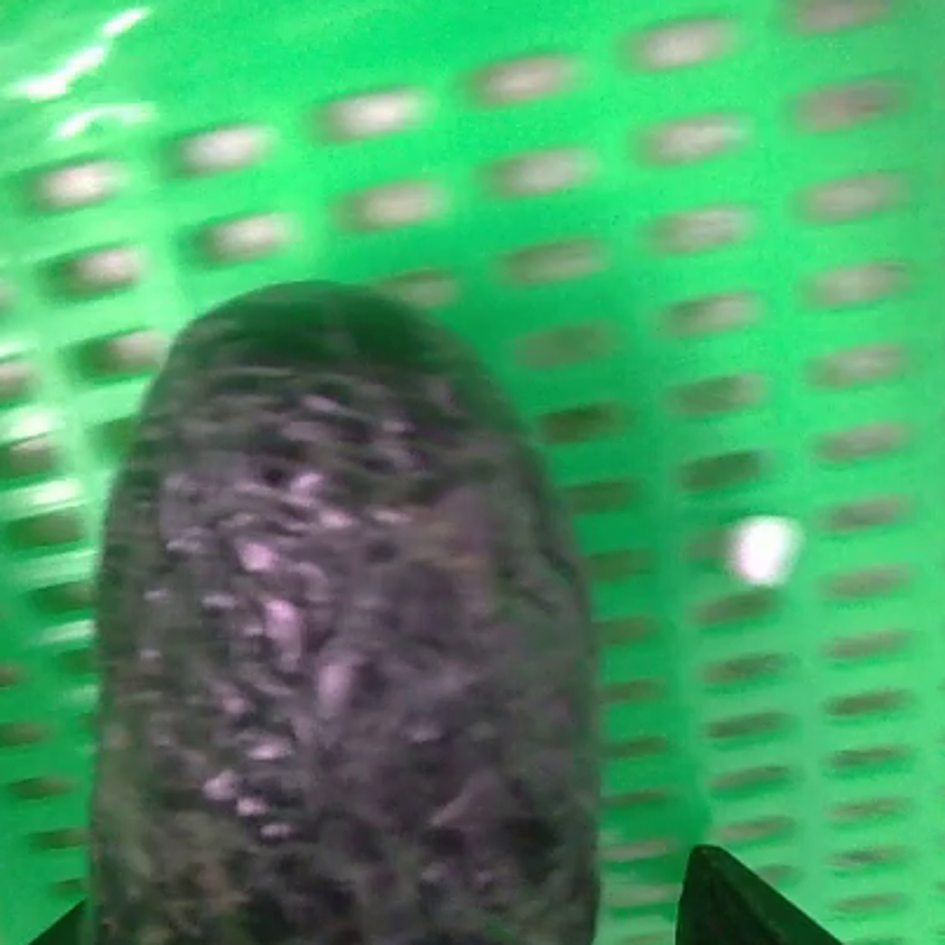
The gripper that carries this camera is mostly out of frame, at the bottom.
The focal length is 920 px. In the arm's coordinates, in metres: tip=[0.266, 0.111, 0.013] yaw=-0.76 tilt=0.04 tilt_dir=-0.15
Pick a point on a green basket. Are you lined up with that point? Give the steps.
Green basket: pixel (807, 263)
Spot straight below the gripper: (429, 856)
Offset right in the picture ≈ 0.032 m
Offset up in the picture ≈ 0.062 m
Picture right, in the arm's axes = (cos(yaw), sin(yaw)) = (cos(-0.76), sin(-0.76)) = (0.725, -0.689)
Picture up, in the arm's axes = (-sin(yaw), cos(yaw)) = (0.689, 0.725)
Move = offset right × picture right + offset up × picture up = 0.032 × (0.725, -0.689) + 0.062 × (0.689, 0.725) = (0.066, 0.023) m
Target = tip + move = (0.266, 0.111) + (0.066, 0.023) = (0.332, 0.134) m
Length of the move = √(0.066² + 0.023²) = 0.070 m
Lined up (within 0.02 m)? 0.070 ≥ 0.02, so no
